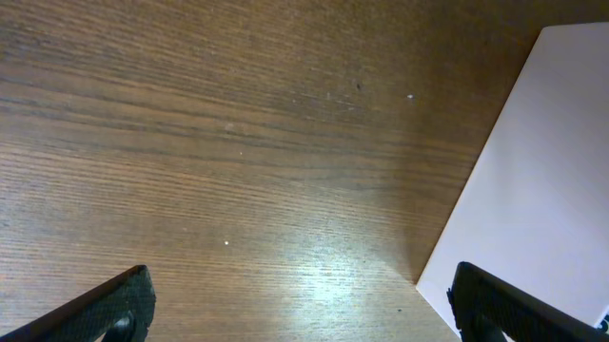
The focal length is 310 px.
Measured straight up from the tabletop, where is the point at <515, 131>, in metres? 0.017
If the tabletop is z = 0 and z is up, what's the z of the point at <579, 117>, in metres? 0.046
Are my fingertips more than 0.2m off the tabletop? No
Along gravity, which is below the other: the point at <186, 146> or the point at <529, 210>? point at <186, 146>
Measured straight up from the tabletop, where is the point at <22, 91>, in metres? 0.000
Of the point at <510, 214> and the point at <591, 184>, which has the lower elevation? point at <510, 214>
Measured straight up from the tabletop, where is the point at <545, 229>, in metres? 0.059
